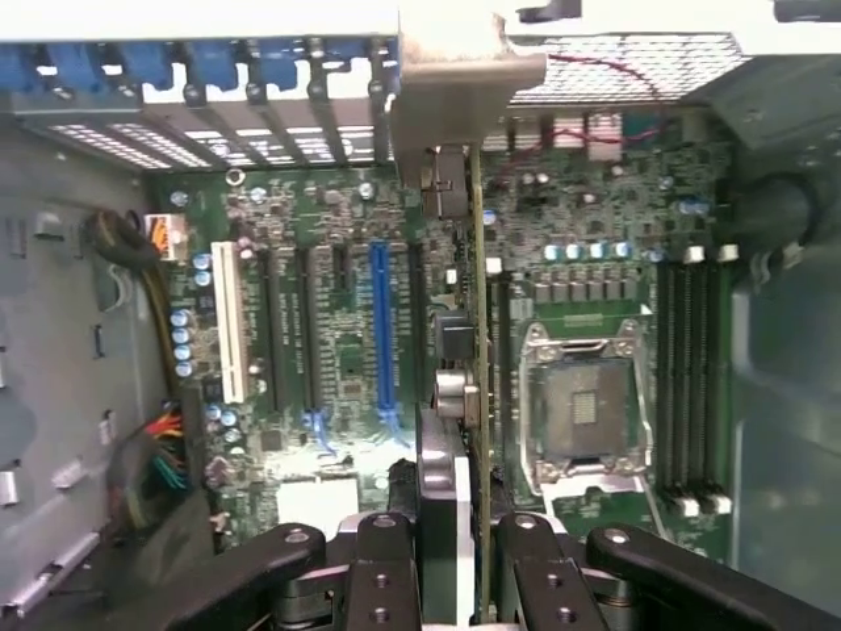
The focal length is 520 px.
1. gripper aperture needed for the CPU socket? Tell me briefly.
The CPU socket is approximately 3.0 inches in width.
